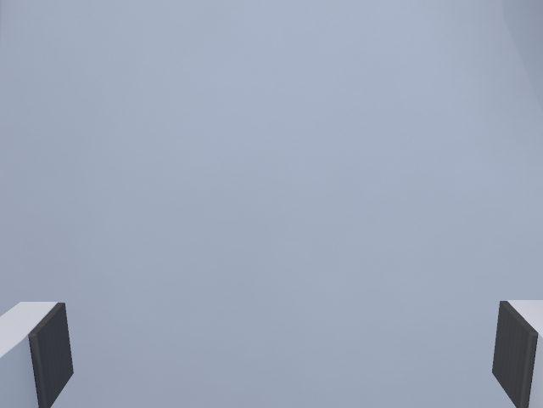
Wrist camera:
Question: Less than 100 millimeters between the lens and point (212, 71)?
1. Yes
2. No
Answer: 2.

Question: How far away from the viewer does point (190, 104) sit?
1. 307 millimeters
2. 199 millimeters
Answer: 2.

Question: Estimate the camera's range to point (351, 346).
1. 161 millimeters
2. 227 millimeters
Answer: 2.

